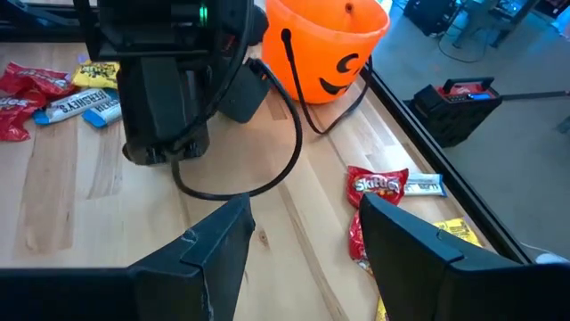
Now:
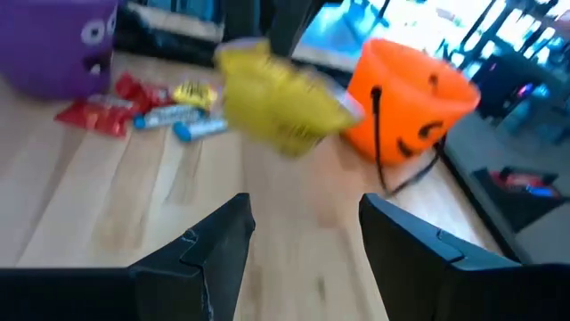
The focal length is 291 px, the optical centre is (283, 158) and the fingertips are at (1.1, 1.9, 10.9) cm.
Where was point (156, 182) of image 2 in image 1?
[76, 178]
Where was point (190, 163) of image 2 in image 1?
[110, 150]
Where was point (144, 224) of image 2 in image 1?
[71, 224]
